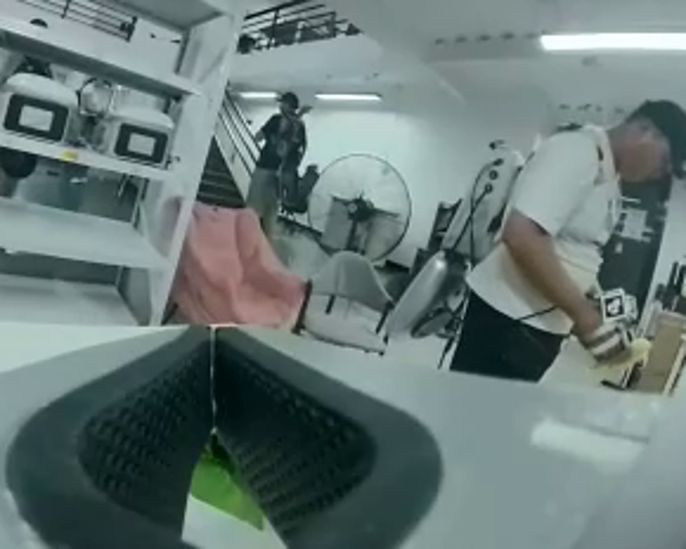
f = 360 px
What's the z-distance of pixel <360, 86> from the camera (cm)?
547.5 centimeters
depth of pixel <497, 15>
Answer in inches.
106.0 inches
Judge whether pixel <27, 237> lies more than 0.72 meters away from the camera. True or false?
True
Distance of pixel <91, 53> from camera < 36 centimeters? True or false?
False
